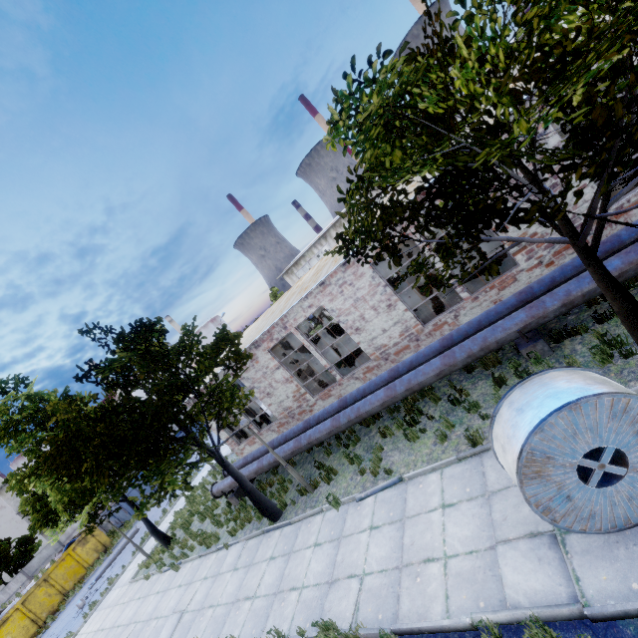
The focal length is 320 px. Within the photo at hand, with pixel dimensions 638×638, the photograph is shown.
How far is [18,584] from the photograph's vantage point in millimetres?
27469

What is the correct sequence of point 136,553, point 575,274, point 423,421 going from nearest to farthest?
point 575,274 → point 423,421 → point 136,553

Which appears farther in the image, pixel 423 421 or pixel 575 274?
pixel 423 421

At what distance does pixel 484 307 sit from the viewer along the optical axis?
11.1m

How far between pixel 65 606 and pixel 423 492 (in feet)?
99.4

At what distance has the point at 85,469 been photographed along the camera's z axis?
802 cm

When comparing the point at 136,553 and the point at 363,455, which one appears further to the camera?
the point at 136,553

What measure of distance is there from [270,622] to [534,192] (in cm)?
1055

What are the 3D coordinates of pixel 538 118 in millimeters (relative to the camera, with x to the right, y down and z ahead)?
(2576, -2354, 3738)

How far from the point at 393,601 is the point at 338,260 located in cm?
1014

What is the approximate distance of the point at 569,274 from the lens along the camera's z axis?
791 cm

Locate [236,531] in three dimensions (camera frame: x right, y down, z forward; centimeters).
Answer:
(-323, 835, 1252)

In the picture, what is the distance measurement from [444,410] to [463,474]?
2389 millimetres

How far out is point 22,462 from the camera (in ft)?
185

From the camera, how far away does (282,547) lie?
9.62m

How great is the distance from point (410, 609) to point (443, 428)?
383cm

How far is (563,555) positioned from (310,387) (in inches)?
673

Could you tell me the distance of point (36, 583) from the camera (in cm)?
2342

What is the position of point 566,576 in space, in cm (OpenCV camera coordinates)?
(339, 352, 436)

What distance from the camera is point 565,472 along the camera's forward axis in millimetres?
4168

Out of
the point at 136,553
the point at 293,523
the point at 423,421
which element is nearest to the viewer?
the point at 423,421

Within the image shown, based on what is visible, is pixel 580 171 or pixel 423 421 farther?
pixel 423 421

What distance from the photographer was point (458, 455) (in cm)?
729
